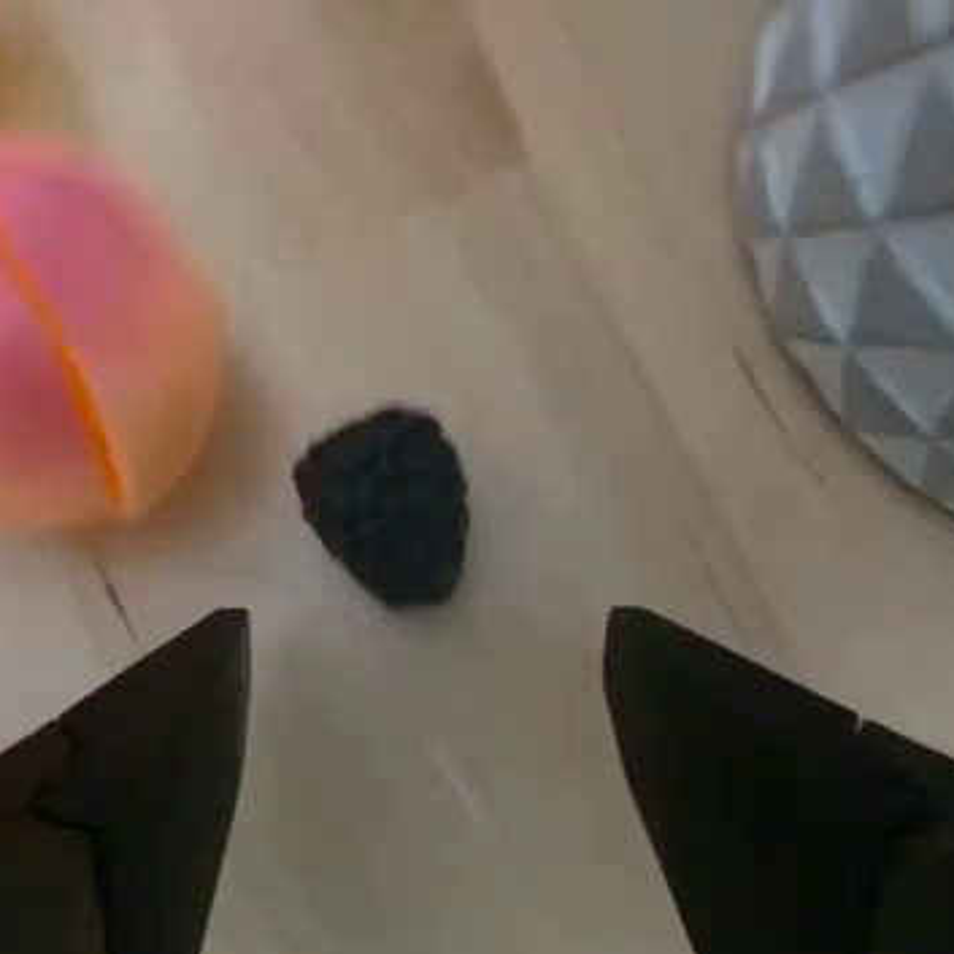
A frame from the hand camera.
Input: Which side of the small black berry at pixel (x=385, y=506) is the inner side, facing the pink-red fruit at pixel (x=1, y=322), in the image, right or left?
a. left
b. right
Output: a. left
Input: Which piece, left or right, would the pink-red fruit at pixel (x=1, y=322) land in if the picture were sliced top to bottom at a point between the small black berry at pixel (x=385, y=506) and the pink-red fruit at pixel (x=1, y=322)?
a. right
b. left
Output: b. left
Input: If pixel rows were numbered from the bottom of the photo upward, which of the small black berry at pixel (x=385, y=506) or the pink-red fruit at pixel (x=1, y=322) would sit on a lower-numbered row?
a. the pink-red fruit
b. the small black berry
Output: b. the small black berry
